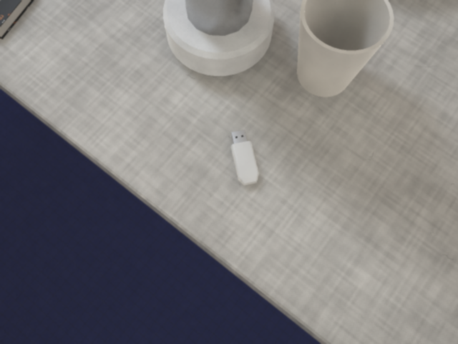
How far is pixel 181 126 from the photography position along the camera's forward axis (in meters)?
0.390

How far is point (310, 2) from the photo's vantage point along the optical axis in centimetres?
34.6

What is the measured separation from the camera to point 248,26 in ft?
1.260

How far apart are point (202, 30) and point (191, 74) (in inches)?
1.76

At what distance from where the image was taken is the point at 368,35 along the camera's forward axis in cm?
36.4

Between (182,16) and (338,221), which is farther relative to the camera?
(182,16)

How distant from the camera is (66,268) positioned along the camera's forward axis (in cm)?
122.2

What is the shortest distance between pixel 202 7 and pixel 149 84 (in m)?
0.090

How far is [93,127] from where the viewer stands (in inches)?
15.30

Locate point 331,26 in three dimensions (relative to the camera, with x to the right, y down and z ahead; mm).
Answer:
(91, -129, 385)

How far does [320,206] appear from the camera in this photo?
0.367m

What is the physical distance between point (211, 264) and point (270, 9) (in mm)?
937

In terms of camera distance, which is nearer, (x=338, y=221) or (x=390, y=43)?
(x=338, y=221)

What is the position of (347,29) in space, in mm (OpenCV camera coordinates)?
(104, -125, 383)

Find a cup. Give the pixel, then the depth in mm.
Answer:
(340, 32), 389 mm

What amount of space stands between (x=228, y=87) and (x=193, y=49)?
0.159ft

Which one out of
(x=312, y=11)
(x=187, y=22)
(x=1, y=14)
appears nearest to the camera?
(x=312, y=11)

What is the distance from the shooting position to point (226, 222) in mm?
362
